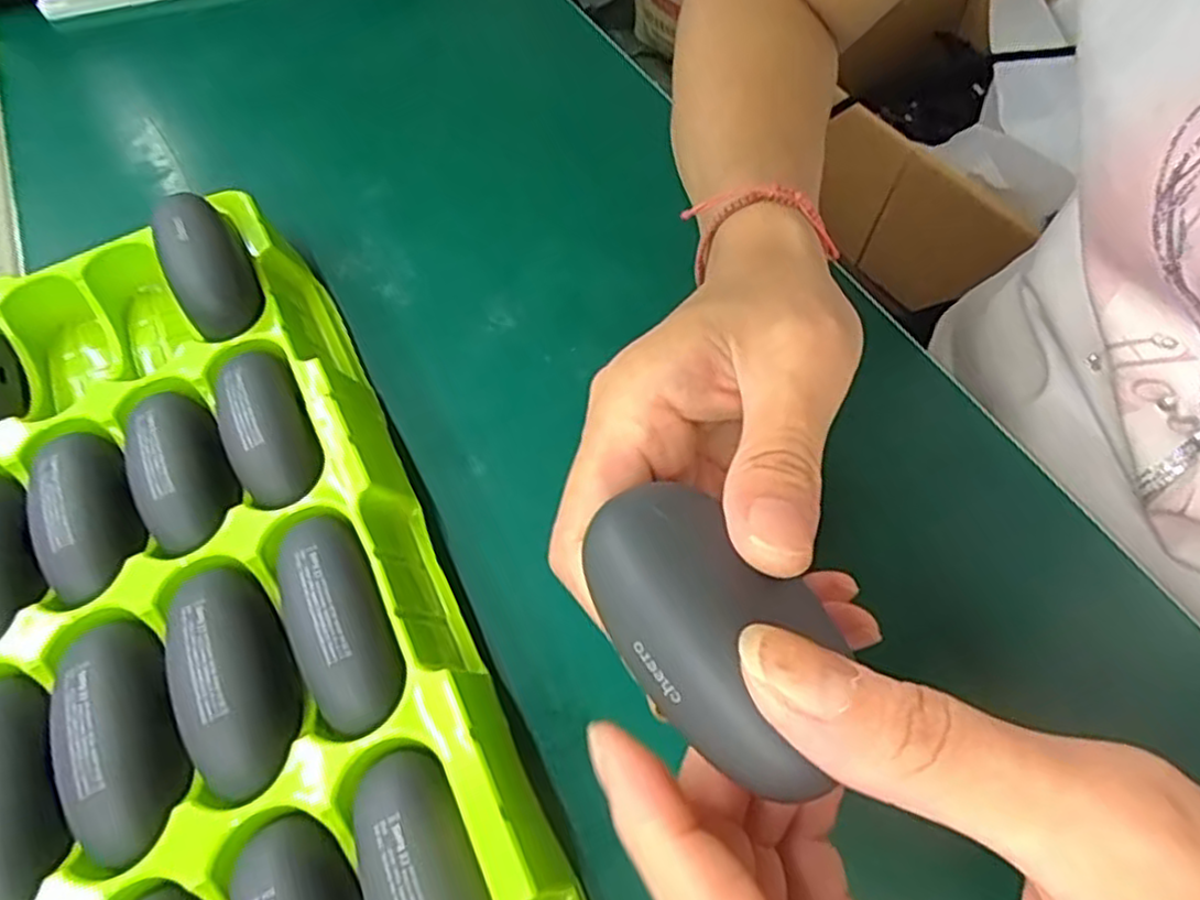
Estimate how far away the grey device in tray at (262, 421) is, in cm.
25.1
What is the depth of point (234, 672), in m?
0.19
